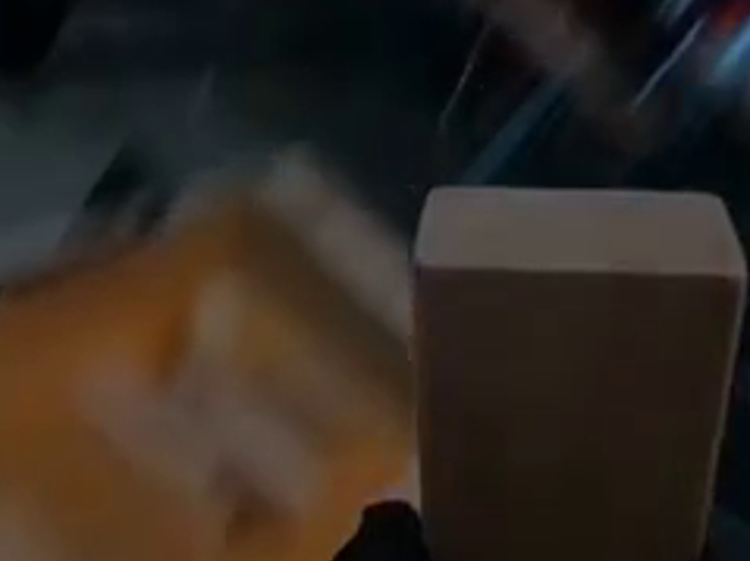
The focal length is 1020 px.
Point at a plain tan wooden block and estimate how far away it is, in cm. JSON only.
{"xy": [578, 283], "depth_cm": 7.7}
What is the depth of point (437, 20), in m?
3.534
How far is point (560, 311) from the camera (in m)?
0.078
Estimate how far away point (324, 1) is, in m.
3.591
